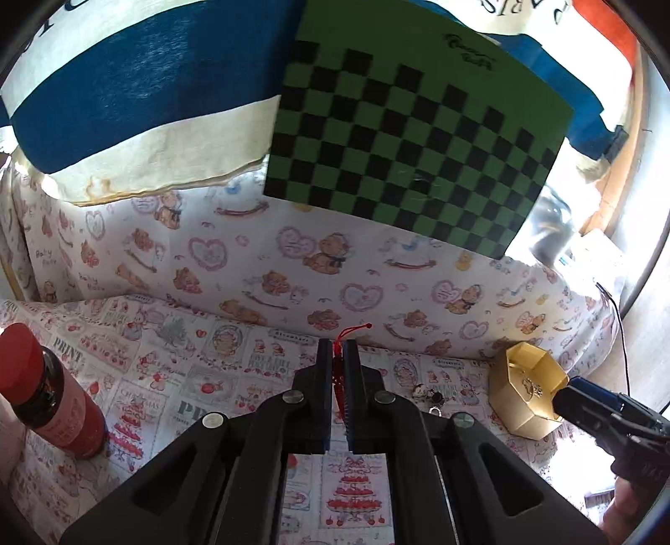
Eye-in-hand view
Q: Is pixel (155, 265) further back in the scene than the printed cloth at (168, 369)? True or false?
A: true
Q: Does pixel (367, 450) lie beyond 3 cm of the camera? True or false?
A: true
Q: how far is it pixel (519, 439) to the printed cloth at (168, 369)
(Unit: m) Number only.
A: 0.353
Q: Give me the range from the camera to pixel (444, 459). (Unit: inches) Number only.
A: 2.4
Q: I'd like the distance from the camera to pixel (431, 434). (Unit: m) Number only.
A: 0.066
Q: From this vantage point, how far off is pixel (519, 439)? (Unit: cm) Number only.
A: 18.4
